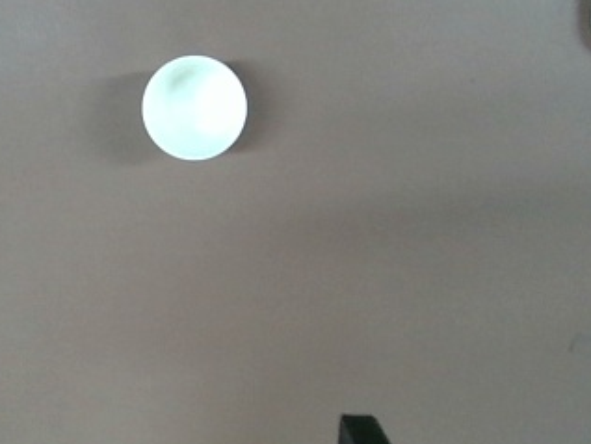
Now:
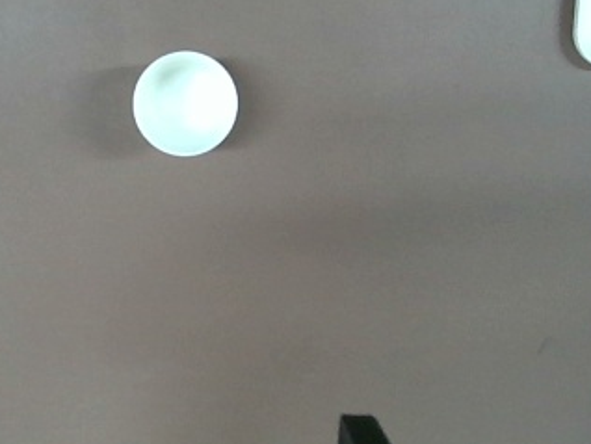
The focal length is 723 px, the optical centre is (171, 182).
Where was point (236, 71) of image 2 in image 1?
[245, 73]
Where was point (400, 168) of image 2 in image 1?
[417, 165]
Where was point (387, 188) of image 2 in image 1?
[405, 186]
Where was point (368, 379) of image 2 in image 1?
[393, 381]
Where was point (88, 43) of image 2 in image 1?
[99, 51]
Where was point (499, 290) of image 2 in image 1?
[524, 287]
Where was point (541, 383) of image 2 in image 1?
[573, 382]
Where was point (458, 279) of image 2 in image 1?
[481, 277]
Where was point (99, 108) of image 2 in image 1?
[112, 115]
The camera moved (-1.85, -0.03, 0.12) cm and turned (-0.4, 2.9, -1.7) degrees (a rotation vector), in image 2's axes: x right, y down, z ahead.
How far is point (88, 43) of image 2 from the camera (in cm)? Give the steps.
Match in image 1: (99, 51)
Lens distortion: small
Without the rotation = (99, 51) rotated by (0.4, -2.9, 1.7) degrees = (66, 42)
Parallax in x = 66 - 88 = -22 px
Pixels from centre = 66 - 171 = -105 px
Depth = (focal length * move right - pixels from centre * move ahead) / parallax = (723 * (-1.85) - (-105) * 0.12) / (-22) = (-1337.55 - (-12.6)) / (-22) = -1324.95 / (-22) = 60.2 cm
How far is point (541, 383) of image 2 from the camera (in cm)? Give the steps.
Match in image 1: (573, 382)
Lens distortion: small
Without the rotation = (573, 382) rotated by (0.4, -2.9, 1.7) degrees = (520, 382)
Parallax in x = 520 - 541 = -21 px
Pixels from centre = 520 - 171 = 349 px
Depth = (focal length * move right - pixels from centre * move ahead) / parallax = (723 * (-1.85) - 349 * 0.12) / (-21) = (-1337.55 - 41.88) / (-21) = -1379.43 / (-21) = 65.7 cm
